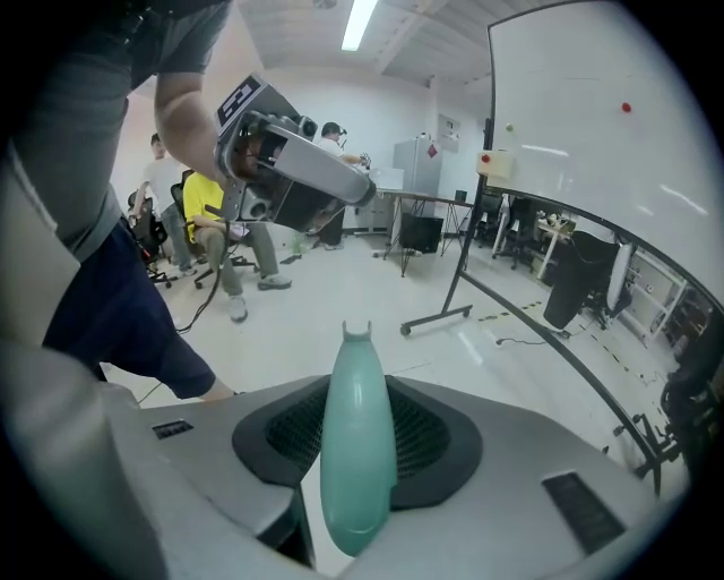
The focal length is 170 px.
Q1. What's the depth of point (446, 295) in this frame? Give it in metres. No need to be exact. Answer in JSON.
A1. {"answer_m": 1.5}

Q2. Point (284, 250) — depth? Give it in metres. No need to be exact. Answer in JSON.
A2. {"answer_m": 2.4}

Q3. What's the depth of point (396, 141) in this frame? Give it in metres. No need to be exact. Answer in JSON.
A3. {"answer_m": 2.5}

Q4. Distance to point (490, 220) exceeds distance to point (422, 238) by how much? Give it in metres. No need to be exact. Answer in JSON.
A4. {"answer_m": 0.6}

